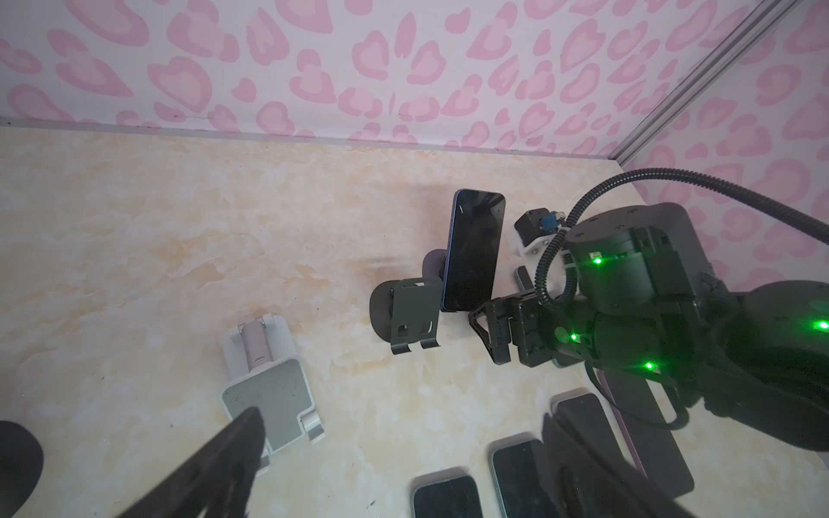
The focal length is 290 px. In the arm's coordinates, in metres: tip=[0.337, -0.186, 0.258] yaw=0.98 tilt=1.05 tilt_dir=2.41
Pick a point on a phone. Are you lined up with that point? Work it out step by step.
Phone: at (473, 248)
Where the gripper would land if lowered vertically: (341, 448)
Offset right in the picture ≈ 0.138 m
Offset up in the picture ≈ 0.202 m
Picture right, in the arm's axes = (cos(yaw), sin(yaw)) = (cos(0.98), sin(0.98)) = (0.557, 0.830)
Picture up, in the arm's axes = (-sin(yaw), cos(yaw)) = (-0.830, 0.557)
Move = offset right * picture right + offset up * picture up = 0.138 * (0.557, 0.830) + 0.202 * (-0.830, 0.557) = (-0.091, 0.227) m
Goal = tip + move = (0.337, -0.186) + (-0.091, 0.227) = (0.246, 0.041) m
Distance to move = sqrt((-0.091)^2 + 0.227^2) = 0.245 m
Lined up (within 0.02 m)? 0.245 >= 0.02, so no
